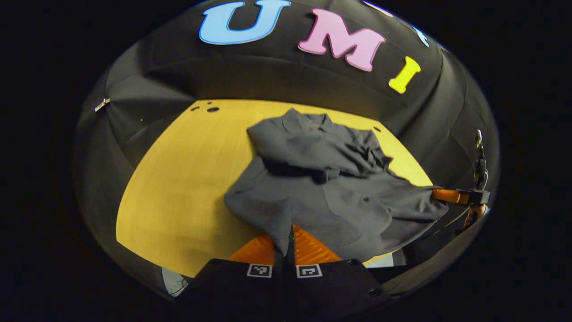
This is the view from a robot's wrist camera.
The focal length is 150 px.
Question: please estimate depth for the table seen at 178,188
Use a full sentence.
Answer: The table seen at 178,188 lies at roughly 247 mm from the camera.

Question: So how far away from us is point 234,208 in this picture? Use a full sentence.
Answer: The depth of point 234,208 is 210 mm.

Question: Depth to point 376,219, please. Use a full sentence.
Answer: Point 376,219 lies at roughly 237 mm from the camera.

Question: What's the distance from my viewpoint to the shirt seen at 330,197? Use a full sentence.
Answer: In this image, the depth of the shirt seen at 330,197 is roughly 283 mm.

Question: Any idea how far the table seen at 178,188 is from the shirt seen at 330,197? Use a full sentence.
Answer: distance from the table seen at 178,188 to the shirt seen at 330,197 is roughly 332 mm

